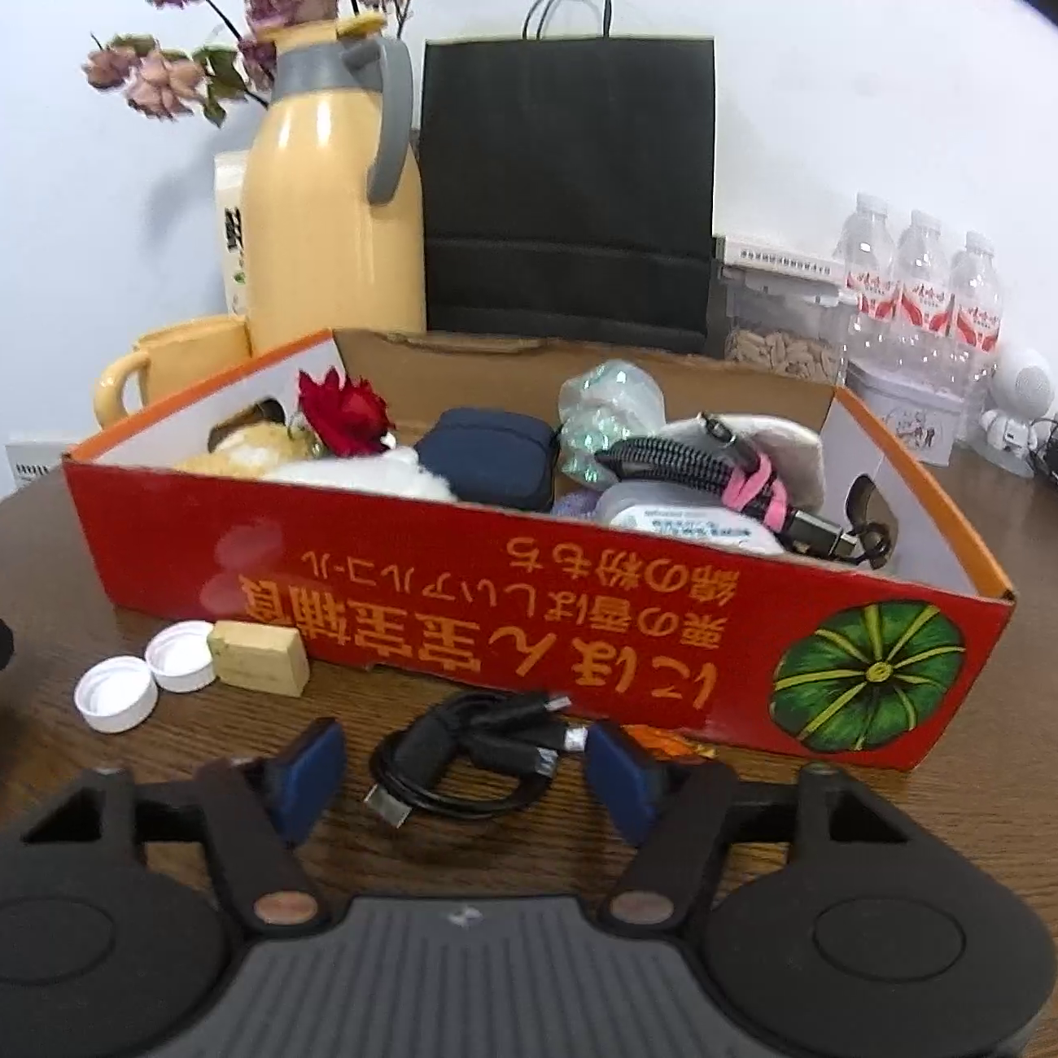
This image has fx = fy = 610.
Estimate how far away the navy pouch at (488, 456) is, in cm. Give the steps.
Physical size ~ 6.3 cm
Opposite edges: (416, 445), (553, 467)
Size in the image = sqrt((553 - 416)**2 + (467 - 445)**2) = 139 px
Distance = focal length * physical size / size in the image = 610 * 6.3 / 139 = 27.6 cm
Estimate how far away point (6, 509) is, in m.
0.329
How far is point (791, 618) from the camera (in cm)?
13.9
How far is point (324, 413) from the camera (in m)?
0.242
